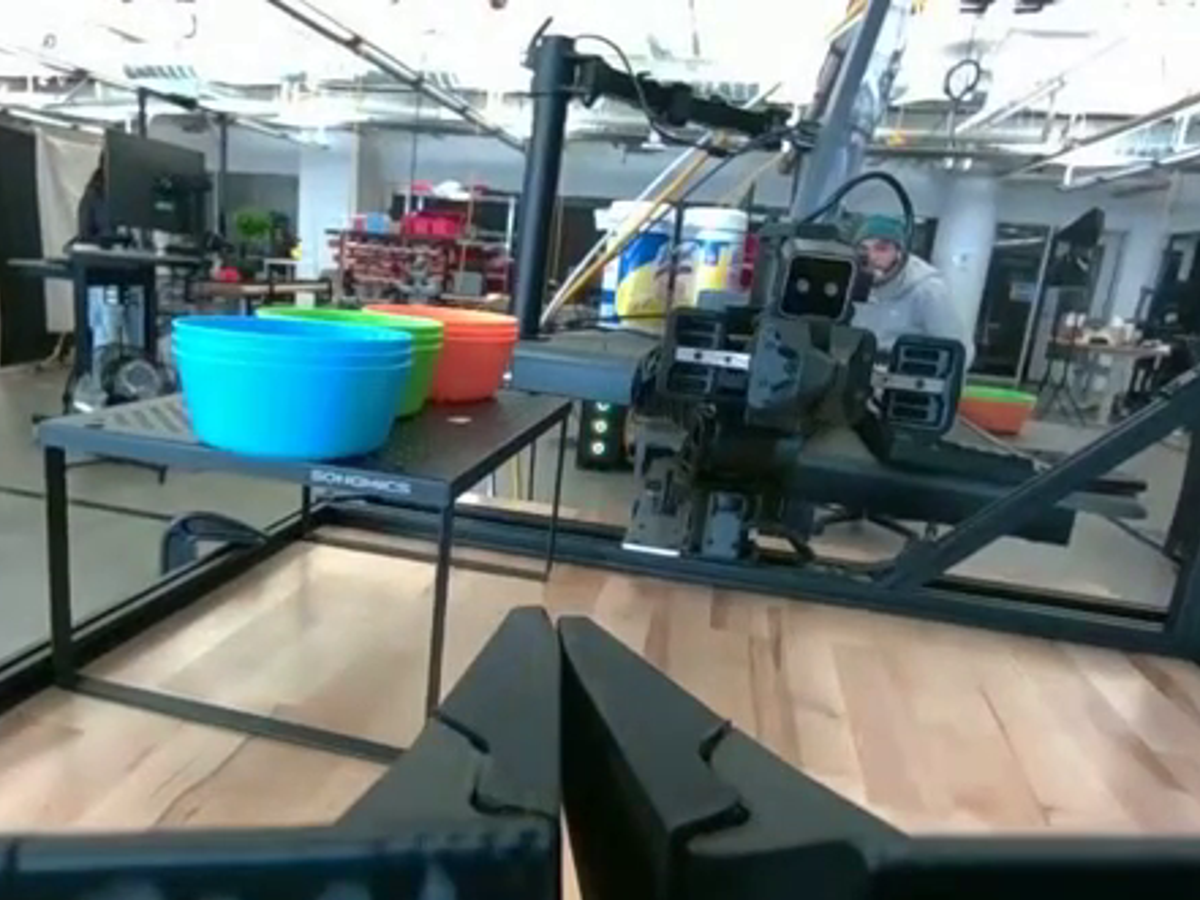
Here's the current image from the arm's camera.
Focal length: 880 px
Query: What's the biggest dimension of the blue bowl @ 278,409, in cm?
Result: Approx. 10.4 cm.
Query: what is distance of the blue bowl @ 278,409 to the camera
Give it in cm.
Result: Approx. 42.6 cm.
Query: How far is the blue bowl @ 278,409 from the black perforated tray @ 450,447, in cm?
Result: Approx. 11.3 cm.
